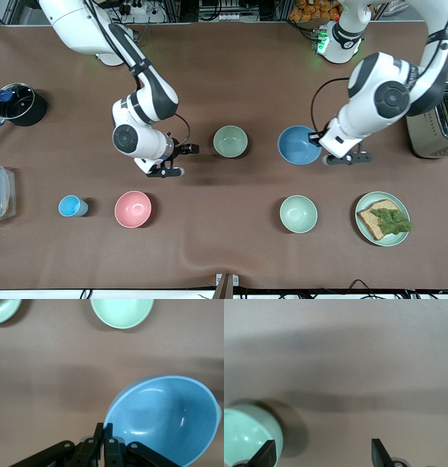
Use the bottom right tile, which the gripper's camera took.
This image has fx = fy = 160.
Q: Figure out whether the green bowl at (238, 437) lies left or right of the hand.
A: Left
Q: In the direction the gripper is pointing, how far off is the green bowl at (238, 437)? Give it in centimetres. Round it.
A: 12 cm
